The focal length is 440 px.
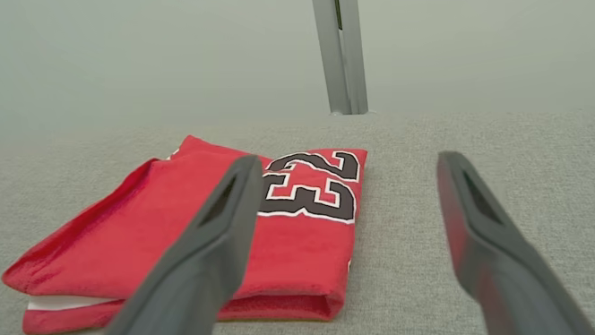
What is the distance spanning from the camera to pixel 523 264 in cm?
7.4

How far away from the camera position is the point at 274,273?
0.26m

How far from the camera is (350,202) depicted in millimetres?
315

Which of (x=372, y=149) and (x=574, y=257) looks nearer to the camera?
(x=574, y=257)

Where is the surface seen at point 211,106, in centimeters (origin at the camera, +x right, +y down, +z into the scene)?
(-17.5, -12.8, 92.5)

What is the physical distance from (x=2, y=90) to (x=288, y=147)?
92.1 centimetres

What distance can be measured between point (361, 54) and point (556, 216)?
0.54 metres

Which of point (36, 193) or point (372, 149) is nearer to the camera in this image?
point (372, 149)

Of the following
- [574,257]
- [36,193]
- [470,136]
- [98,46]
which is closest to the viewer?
[574,257]

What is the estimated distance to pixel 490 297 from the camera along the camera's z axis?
75 millimetres

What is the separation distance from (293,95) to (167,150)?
401mm

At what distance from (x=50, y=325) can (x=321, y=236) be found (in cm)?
17.8

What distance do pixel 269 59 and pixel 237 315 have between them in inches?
25.02

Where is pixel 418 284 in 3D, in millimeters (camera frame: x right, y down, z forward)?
(74, 71, 271)

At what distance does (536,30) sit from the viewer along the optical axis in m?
0.68

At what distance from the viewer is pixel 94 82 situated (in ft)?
3.21

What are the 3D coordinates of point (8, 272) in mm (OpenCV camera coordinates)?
(-179, 65, 293)

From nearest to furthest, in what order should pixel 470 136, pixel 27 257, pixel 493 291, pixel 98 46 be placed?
pixel 493 291 < pixel 27 257 < pixel 470 136 < pixel 98 46

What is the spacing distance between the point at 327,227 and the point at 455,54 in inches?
22.22

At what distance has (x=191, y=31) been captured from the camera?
0.85m

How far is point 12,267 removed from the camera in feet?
0.97

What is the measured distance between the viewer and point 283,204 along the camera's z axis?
30.2 cm

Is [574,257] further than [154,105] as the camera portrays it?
No
